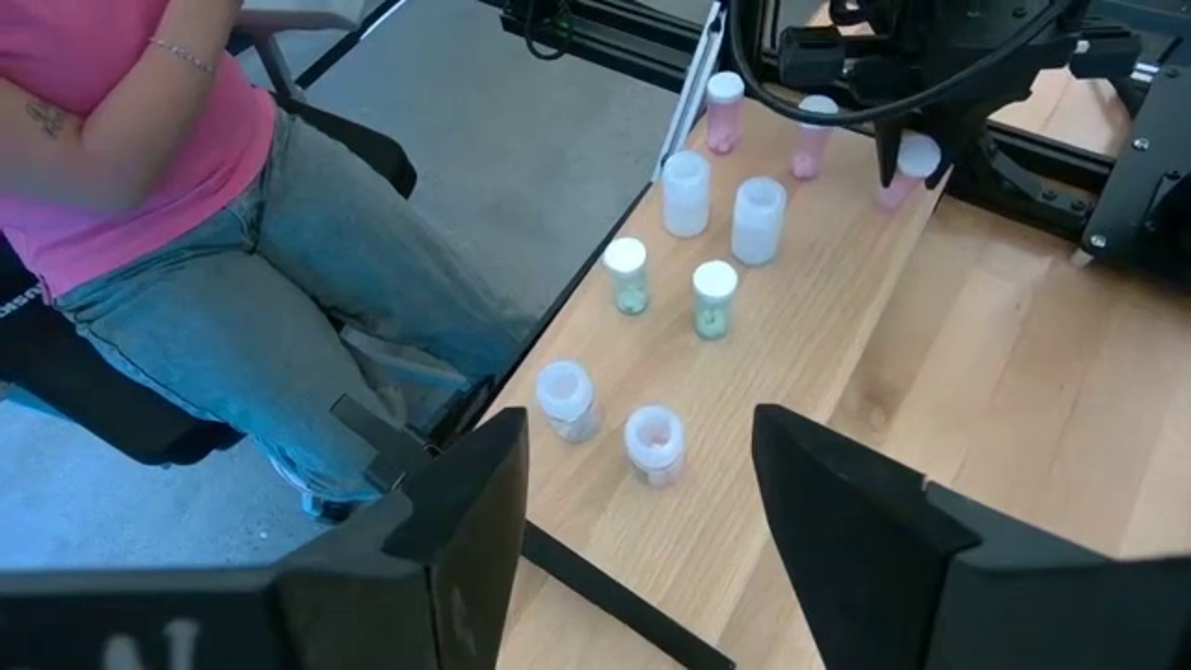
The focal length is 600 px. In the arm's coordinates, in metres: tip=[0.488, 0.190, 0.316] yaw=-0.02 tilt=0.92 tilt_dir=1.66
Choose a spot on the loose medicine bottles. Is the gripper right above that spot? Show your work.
Loose medicine bottles: pixel (685, 198)
Going straight down, the gripper lands at: (684, 610)
Error right in the image ≈ 0.020 m
Error up in the image ≈ 0.263 m
Image right, in the arm's axes = (cos(yaw), sin(yaw)) = (cos(-0.02), sin(-0.02)) = (1.000, -0.020)
Image up, in the arm's axes = (-sin(yaw), cos(yaw)) = (0.020, 1.000)
Move = error right * image right + error up * image up = 0.020 * (1.000, -0.020) + 0.263 * (0.020, 1.000) = (0.025, 0.263) m
New position = tip + move = (0.488, 0.190) + (0.025, 0.263) = (0.513, 0.453) m
Length of the move = sqrt(0.025^2 + 0.263^2) = 0.264 m
Lined up (within 0.02 m)? 0.264 >= 0.02, so no
